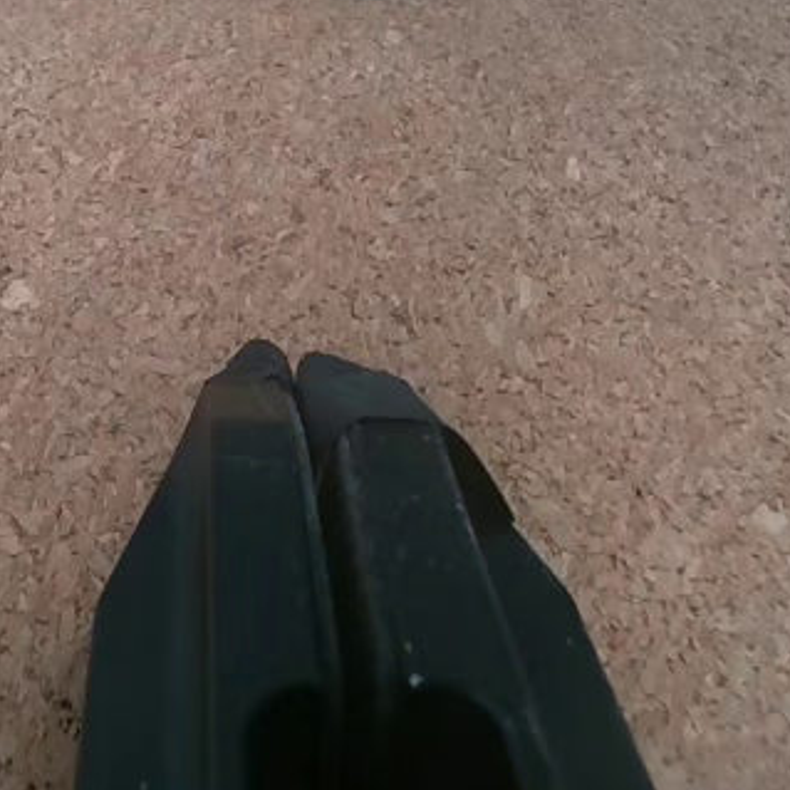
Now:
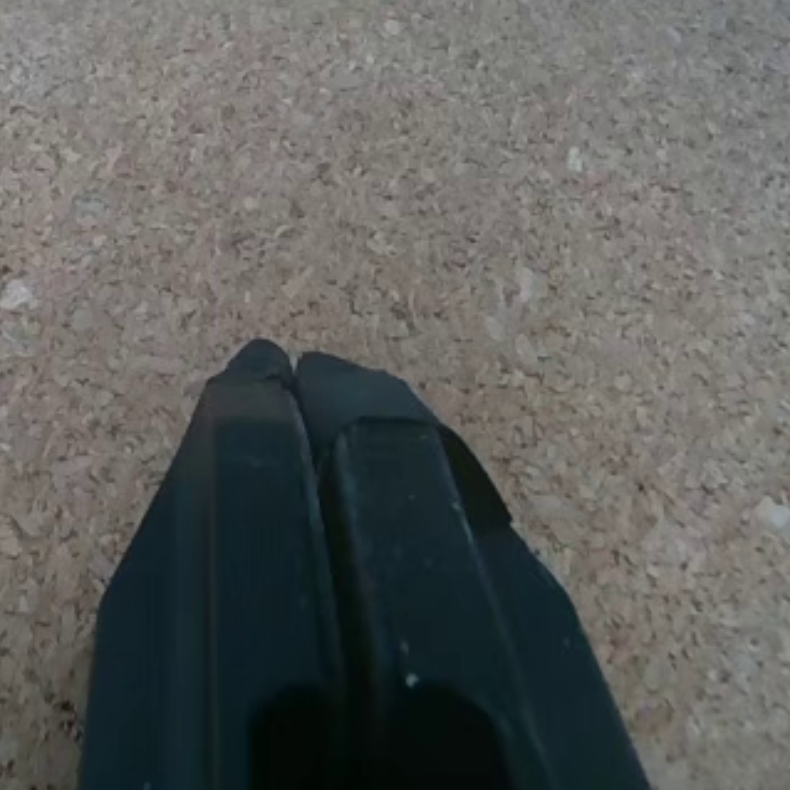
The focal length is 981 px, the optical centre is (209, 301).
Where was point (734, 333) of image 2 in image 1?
[730, 341]
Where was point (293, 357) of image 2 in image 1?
[293, 359]
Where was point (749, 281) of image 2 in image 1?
[745, 291]
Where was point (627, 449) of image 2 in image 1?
[625, 455]
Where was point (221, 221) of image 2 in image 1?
[223, 225]
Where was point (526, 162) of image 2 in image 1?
[525, 171]
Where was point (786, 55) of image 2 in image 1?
[782, 70]
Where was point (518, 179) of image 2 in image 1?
[517, 188]
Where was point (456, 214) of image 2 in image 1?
[456, 221]
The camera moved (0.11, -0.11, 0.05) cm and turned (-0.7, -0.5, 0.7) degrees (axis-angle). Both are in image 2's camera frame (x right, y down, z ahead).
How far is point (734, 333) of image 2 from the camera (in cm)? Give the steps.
Same point in image 1: (730, 341)
Lens distortion: small
Corrected for the turn = (730, 341) rotated by (0.7, 0.5, -0.7) degrees = (741, 323)
Parallax in y = 323 − 333 = -10 px
Pixels from centre = 323 − 301 = 22 px
Depth = (focal length × move down − pixels from centre × move ahead) / parallax = (981 × (-0.11) − 22 × 0.05) / (-10) = (-107.91 − 1.1) / (-10) = -109.01 / (-10) = 10.9 cm
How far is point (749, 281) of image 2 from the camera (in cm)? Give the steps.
Same point in image 1: (745, 291)
Lens distortion: small
Corrected for the turn = (745, 291) rotated by (0.7, 0.5, -0.7) degrees = (756, 272)
Parallax in y = 272 − 281 = -9 px, too small to triangulate
Depth by eye ≈ 12.1 cm
